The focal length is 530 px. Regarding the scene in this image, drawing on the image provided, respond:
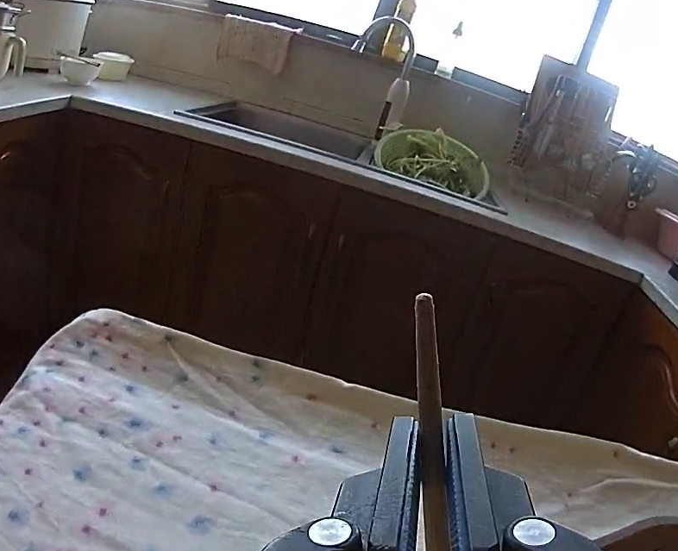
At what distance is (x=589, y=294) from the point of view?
1.114m

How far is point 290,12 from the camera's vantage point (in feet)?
5.523

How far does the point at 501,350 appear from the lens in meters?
1.196

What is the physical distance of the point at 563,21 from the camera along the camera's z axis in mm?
1547

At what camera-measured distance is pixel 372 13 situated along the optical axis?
5.398ft

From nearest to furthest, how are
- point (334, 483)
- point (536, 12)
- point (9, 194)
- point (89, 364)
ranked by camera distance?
point (334, 483) < point (89, 364) < point (9, 194) < point (536, 12)

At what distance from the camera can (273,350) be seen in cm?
127.5

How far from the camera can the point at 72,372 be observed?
0.388 metres

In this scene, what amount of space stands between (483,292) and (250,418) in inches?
33.32

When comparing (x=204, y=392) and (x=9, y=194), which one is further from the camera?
(x=9, y=194)

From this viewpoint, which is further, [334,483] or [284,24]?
[284,24]

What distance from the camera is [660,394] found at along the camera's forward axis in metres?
0.873

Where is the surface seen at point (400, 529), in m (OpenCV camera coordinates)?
(0.009, 0.043, 0.082)

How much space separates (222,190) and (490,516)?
44.17 inches

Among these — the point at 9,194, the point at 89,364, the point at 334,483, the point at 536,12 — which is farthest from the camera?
the point at 536,12

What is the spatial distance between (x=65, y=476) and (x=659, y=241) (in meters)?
1.599

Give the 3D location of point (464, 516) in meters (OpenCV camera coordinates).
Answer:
(0.021, 0.042, 0.085)

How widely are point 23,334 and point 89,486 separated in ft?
3.761

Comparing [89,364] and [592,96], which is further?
[592,96]

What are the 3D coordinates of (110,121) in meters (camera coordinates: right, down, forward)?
(-0.536, -0.352, 1.117)

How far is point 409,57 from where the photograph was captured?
1.421 metres

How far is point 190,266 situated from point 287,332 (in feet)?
0.913

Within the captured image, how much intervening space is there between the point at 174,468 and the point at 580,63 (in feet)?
5.801
